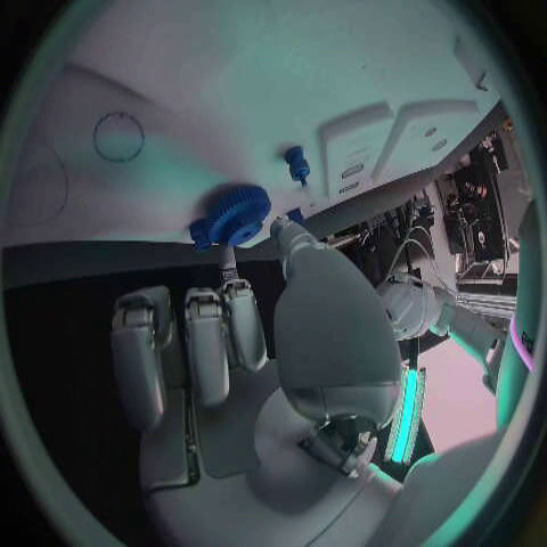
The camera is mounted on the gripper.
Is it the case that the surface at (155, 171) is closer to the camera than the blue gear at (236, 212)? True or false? true
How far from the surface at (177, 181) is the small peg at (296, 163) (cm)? They're about 7.9 cm apart.
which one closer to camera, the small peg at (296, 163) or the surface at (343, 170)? The small peg at (296, 163) sits closer.
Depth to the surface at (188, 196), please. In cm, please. Looks like 9.8 cm.
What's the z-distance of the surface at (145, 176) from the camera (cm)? The camera is 6.3 cm from the surface at (145, 176).
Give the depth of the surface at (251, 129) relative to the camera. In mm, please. Close to 68 mm.
